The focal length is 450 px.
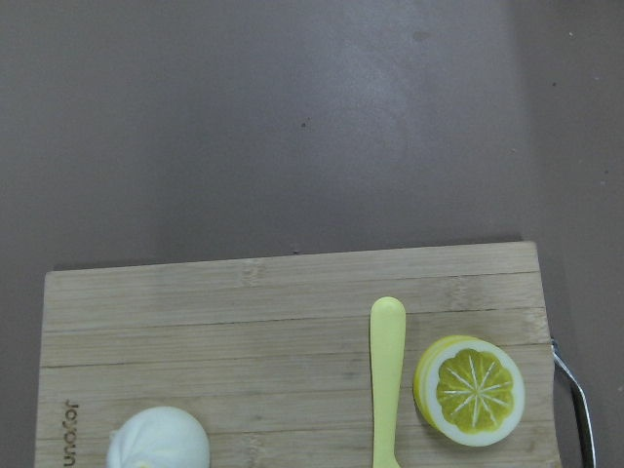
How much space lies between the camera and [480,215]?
12.37 inches

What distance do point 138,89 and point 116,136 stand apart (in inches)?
1.64

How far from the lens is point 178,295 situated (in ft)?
0.986

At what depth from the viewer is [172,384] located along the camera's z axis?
0.289m

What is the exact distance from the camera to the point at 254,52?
1.149 feet

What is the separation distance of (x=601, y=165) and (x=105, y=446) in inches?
15.03

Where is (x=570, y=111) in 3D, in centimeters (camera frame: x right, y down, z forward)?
(18.6, -8.7, 32.5)

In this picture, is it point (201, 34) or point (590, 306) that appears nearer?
point (590, 306)

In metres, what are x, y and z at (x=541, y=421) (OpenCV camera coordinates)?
(0.137, 0.114, 0.270)

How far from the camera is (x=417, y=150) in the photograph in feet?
1.072

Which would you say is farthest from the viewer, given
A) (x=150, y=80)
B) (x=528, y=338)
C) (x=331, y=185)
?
(x=150, y=80)

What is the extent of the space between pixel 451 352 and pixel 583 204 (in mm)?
146

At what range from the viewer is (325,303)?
0.293 meters

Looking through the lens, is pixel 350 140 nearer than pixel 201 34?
Yes

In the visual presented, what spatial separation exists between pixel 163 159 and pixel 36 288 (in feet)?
0.424

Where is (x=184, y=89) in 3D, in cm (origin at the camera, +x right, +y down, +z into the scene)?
(-9.9, -11.1, 34.8)

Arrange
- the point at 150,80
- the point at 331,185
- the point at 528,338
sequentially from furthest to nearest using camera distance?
1. the point at 150,80
2. the point at 331,185
3. the point at 528,338

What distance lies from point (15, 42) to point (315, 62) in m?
0.246

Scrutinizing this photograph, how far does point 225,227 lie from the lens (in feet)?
1.064

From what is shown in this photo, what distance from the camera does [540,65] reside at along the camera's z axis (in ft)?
1.093

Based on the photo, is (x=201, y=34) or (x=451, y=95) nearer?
(x=451, y=95)

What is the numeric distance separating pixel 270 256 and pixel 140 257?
0.307ft

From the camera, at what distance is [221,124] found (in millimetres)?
340
